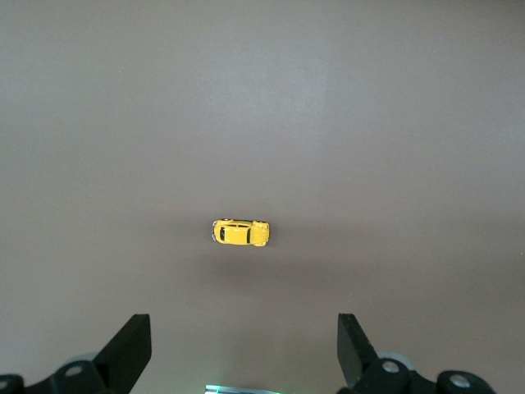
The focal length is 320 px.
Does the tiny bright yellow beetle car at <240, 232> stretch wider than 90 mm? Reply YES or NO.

NO.

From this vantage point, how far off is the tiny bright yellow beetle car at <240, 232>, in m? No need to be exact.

I'd say 0.59 m.

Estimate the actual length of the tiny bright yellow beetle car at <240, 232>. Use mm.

That's around 111 mm.

